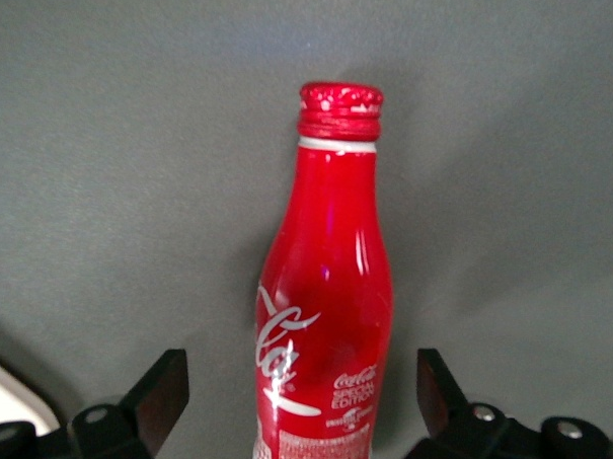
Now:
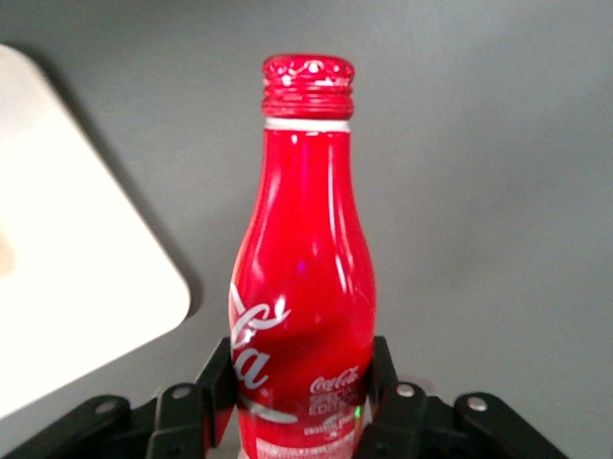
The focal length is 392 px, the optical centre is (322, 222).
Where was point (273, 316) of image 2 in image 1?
moved
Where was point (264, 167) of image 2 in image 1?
moved
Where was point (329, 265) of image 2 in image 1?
moved
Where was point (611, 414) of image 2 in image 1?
out of view
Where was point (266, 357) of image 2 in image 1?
moved
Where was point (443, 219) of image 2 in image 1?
[528, 185]
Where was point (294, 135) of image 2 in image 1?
moved
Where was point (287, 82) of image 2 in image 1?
moved
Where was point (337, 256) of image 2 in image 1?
moved
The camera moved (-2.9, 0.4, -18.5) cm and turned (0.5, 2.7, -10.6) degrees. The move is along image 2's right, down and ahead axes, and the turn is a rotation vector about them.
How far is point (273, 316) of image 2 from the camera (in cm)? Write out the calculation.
Match in image 1: it moved, so can't triangulate
Estimated depth ≈ 11.4 cm
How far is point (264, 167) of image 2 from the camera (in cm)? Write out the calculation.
Match in image 1: it moved, so can't triangulate
Estimated depth ≈ 11.8 cm
